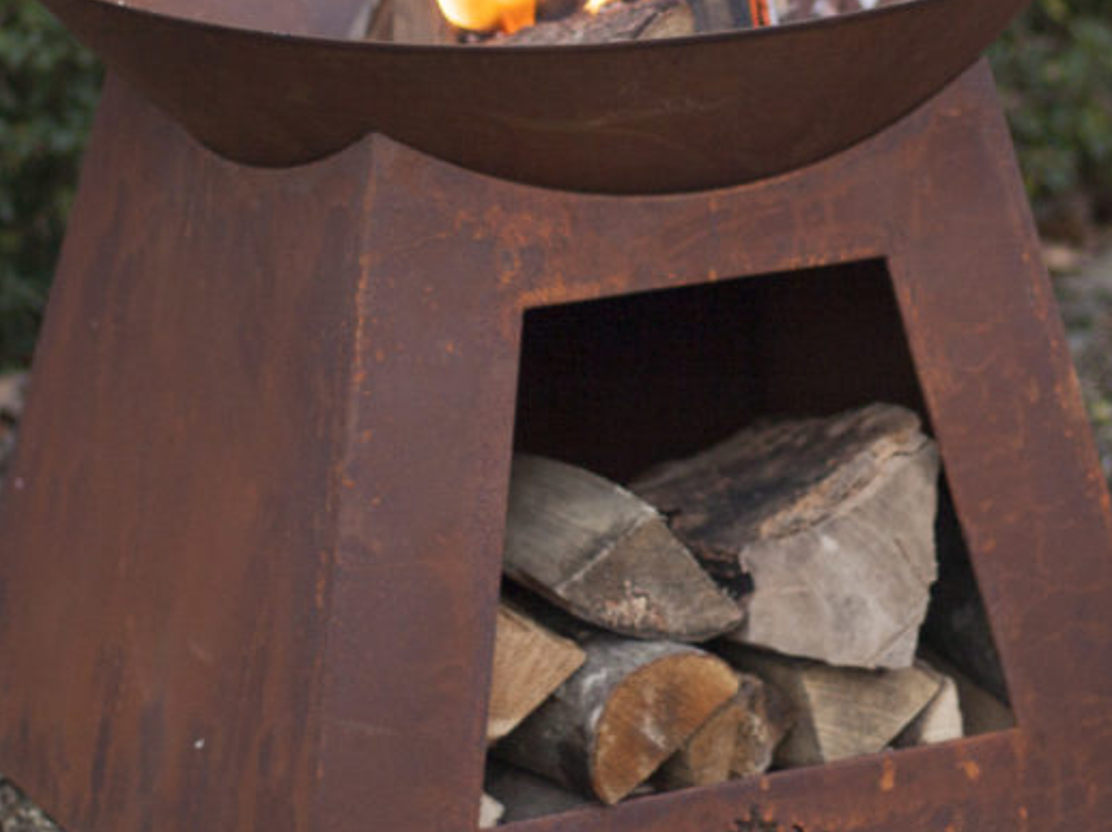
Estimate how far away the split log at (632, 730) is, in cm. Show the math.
Opposite edges: (497, 756), (735, 673)
Actual size: about 22.7 cm
Apparent size = sqrt((735 - 497)^2 + (756 - 673)^2) = 252 px
Focal length: about 2940 px
Depth = focal length * actual size / apparent size = 2940 * 22.7 / 252 = 264.8 cm
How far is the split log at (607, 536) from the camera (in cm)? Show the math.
Opposite edges: (508, 489), (740, 622)
Actual size: about 24.6 cm
Apparent size = sqrt((740 - 508)^2 + (622 - 489)^2) = 267 px
Depth = focal length * actual size / apparent size = 2940 * 24.6 / 267 = 270.9 cm
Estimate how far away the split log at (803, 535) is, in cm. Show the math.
Opposite edges: (632, 488), (939, 488)
Actual size: about 28.9 cm
Apparent size = 939 - 632 = 307 px
Depth = focal length * actual size / apparent size = 2940 * 28.9 / 307 = 276.8 cm
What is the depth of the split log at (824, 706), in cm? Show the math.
Opposite edges: (733, 661), (949, 683)
Actual size: about 20.6 cm
Apparent size = sqrt((949 - 733)^2 + (683 - 661)^2) = 217 px
Depth = focal length * actual size / apparent size = 2940 * 20.6 / 217 = 279.1 cm
